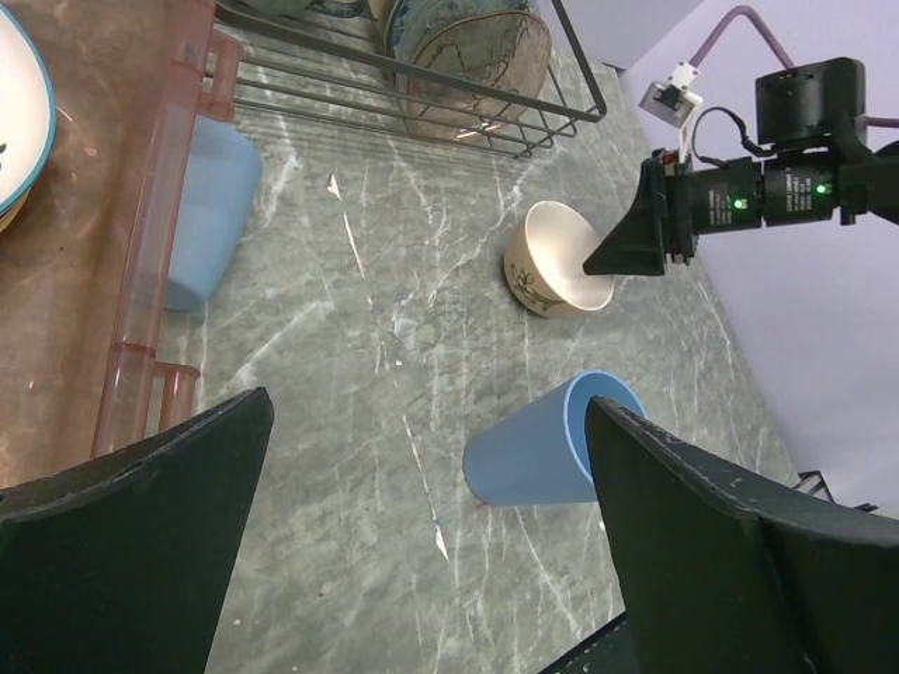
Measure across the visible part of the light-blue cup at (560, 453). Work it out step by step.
Real span: about 7.5 cm
Edge pixels: (530, 404), (591, 502)
Apparent span = sqrt((591 - 530)^2 + (502 - 404)^2) = 115 px
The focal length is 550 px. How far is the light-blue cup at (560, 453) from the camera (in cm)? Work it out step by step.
Depth = focal length * real span / apparent span = 550 * 7.5 / 115 = 35.9 cm
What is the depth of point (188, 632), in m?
0.10
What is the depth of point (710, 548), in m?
0.08
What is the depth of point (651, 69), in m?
0.91
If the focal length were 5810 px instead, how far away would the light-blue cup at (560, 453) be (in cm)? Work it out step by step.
Depth = focal length * real span / apparent span = 5810 * 7.5 / 115 = 378.9 cm
